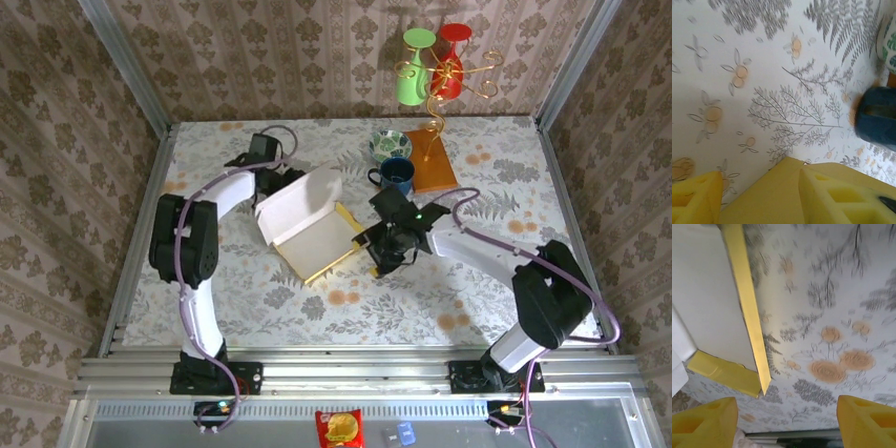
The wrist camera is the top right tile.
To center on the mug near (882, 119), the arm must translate right.
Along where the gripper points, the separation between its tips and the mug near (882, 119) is 5.1 in.
